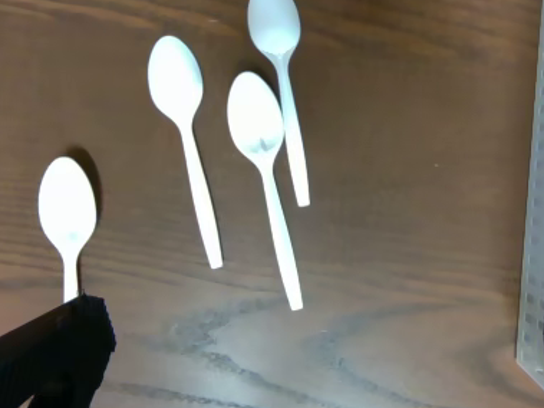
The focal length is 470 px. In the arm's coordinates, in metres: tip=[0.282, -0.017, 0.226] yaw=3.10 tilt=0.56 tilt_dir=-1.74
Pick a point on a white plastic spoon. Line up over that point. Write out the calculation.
White plastic spoon: pixel (272, 12)
Spot straight below the gripper: (293, 239)
Gap right in the image ≈ -0.018 m
Gap up in the image ≈ 0.162 m
Image right, in the arm's axes = (cos(yaw), sin(yaw)) = (cos(3.10), sin(3.10)) = (-0.999, 0.042)
Image up, in the arm's axes = (-sin(yaw), cos(yaw)) = (-0.042, -0.999)
Move = gap right × image right + gap up × image up = -0.018 × (-0.999, 0.042) + 0.162 × (-0.042, -0.999) = (0.011, -0.163) m
Target = tip + move = (0.282, -0.017) + (0.011, -0.163) = (0.293, -0.180) m
Length of the move = √(0.011² + (-0.163)²) = 0.163 m
Lined up before the move (within 0.02 m)? 0.163 ≥ 0.02, so no
